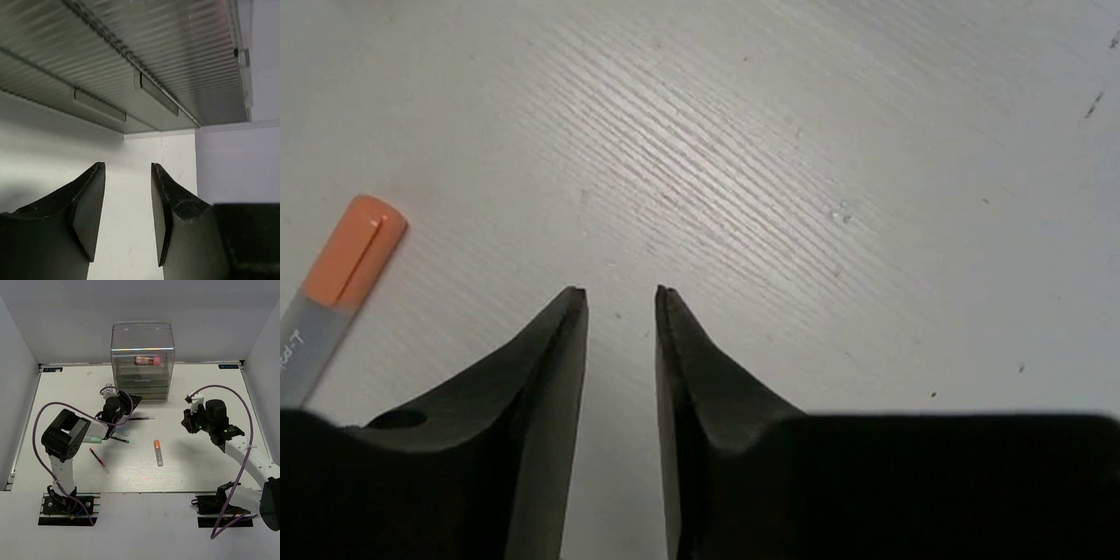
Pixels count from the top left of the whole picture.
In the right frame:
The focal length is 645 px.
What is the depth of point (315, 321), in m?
0.25
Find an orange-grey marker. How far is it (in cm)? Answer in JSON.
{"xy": [317, 315], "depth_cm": 25.3}
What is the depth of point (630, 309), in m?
0.26
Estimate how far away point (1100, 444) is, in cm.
3.3
